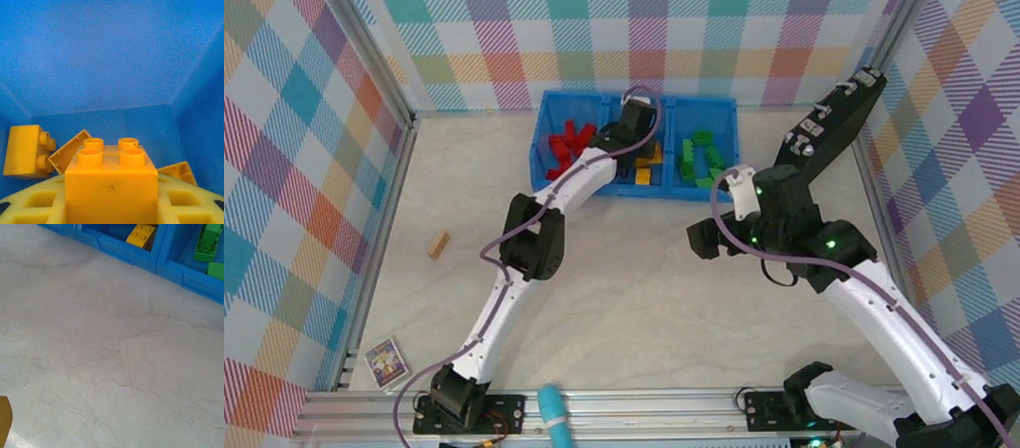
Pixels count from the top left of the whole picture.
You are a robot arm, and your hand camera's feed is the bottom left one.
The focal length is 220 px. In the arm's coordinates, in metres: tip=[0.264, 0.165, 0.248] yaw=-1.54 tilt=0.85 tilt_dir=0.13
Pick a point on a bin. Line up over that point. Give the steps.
Bin: at (123, 249)
Where the gripper would land: (138, 412)
Offset right in the picture ≈ -0.010 m
Offset up in the picture ≈ 0.237 m
Picture right, in the arm's axes = (cos(yaw), sin(yaw)) = (cos(-1.54), sin(-1.54)) = (0.031, -1.000)
Picture up, in the arm's axes = (-sin(yaw), cos(yaw)) = (1.000, 0.031)
Move = offset right × picture right + offset up × picture up = -0.010 × (0.031, -1.000) + 0.237 × (1.000, 0.031) = (0.237, 0.017) m
Target = tip + move = (0.264, 0.165) + (0.237, 0.017) = (0.501, 0.182) m
Length of the move = √(0.237² + 0.017²) = 0.238 m
Lined up before moving (within 0.02 m)? 0.238 ≥ 0.02, so no
